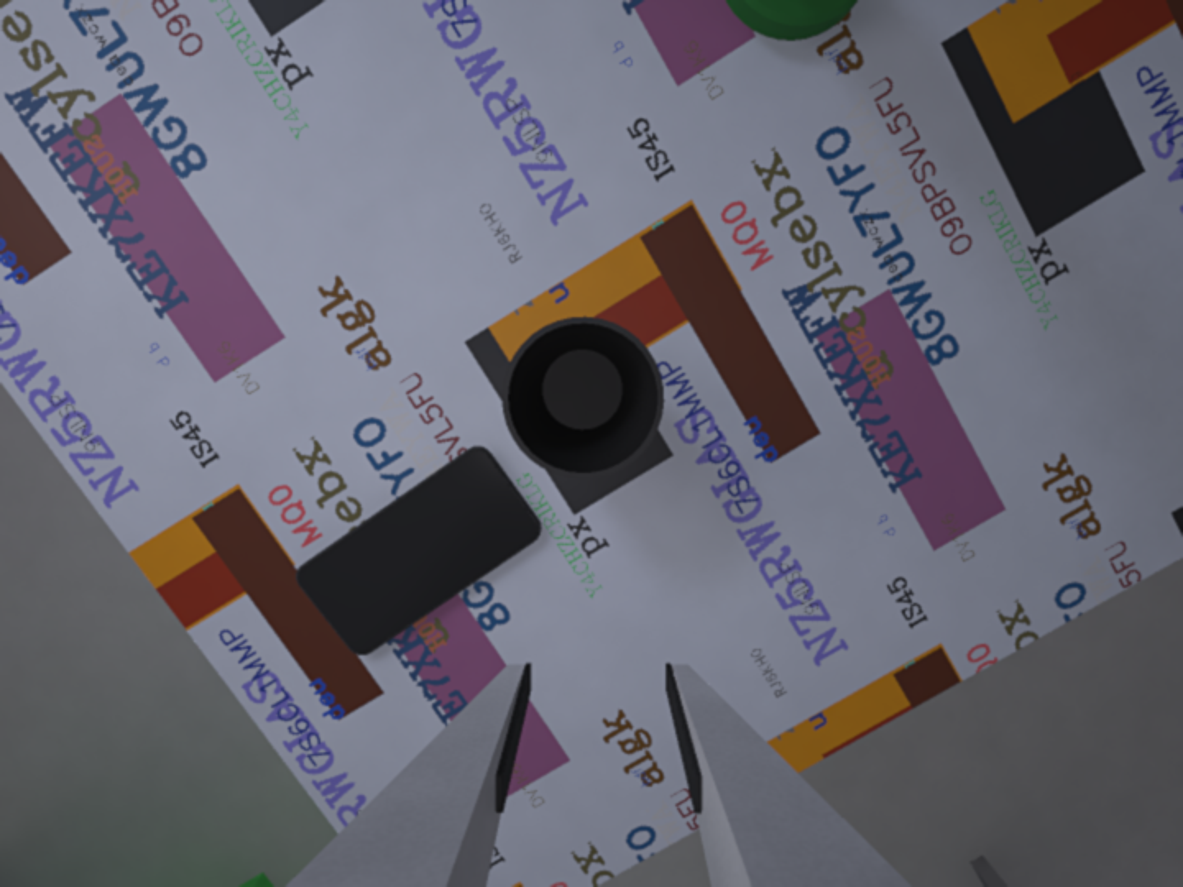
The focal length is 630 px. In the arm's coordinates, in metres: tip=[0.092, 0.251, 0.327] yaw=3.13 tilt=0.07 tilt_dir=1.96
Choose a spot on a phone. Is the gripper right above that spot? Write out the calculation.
Phone: pixel (419, 551)
Where the gripper would land: (586, 468)
Gap right in the image: about -0.105 m
Gap up in the image: about -0.051 m
Image right, in the arm's axes = (cos(yaw), sin(yaw)) = (cos(3.13), sin(3.13)) = (-1.000, 0.012)
Image up, in the arm's axes = (-sin(yaw), cos(yaw)) = (-0.012, -1.000)
Move = gap right * image right + gap up * image up = -0.105 * (-1.000, 0.012) + (-0.051) * (-0.012, -1.000) = (0.106, 0.050) m
New position = tip + move = (0.092, 0.251) + (0.106, 0.050) = (0.198, 0.301) m
Distance to move = sqrt(0.106^2 + 0.050^2) = 0.117 m
Lined up (within 0.02 m)? 0.117 >= 0.02, so no
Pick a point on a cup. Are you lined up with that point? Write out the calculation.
Cup: pixel (582, 398)
Where the gripper would land: (586, 468)
Gap right in the image: about -0.004 m
Gap up in the image: about 0.045 m
Image right, in the arm's axes = (cos(yaw), sin(yaw)) = (cos(3.13), sin(3.13)) = (-1.000, 0.012)
Image up, in the arm's axes = (-sin(yaw), cos(yaw)) = (-0.012, -1.000)
Move = gap right * image right + gap up * image up = -0.004 * (-1.000, 0.012) + 0.045 * (-0.012, -1.000) = (0.003, -0.045) m
New position = tip + move = (0.092, 0.251) + (0.003, -0.045) = (0.095, 0.206) m
Distance to move = sqrt(0.003^2 + (-0.045)^2) = 0.045 m
Lined up (within 0.02 m)? 0.045 >= 0.02, so no
